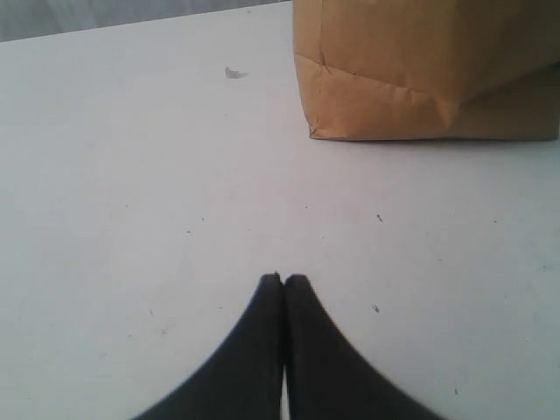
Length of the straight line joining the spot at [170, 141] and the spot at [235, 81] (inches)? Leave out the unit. 4.7
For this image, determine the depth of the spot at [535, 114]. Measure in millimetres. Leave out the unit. 308
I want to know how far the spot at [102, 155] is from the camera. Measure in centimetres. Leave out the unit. 37.3
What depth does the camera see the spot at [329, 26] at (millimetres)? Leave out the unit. 278
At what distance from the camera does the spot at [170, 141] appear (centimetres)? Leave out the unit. 38.1
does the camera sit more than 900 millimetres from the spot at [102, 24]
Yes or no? no
